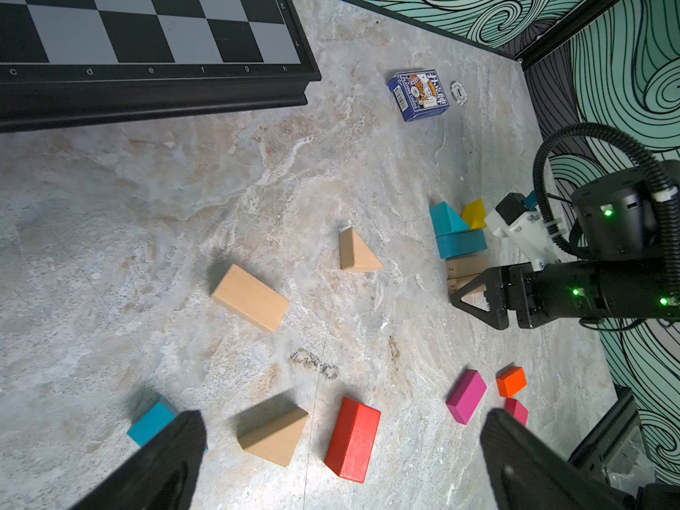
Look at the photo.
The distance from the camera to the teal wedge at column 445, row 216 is 385 mm.
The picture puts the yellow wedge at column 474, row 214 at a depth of 413 mm.
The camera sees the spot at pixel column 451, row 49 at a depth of 509 mm.
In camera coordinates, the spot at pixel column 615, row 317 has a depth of 276 mm.
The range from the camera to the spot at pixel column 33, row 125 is 212 mm.
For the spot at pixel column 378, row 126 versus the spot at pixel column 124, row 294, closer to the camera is the spot at pixel column 124, row 294.
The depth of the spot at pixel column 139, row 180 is 241 mm.
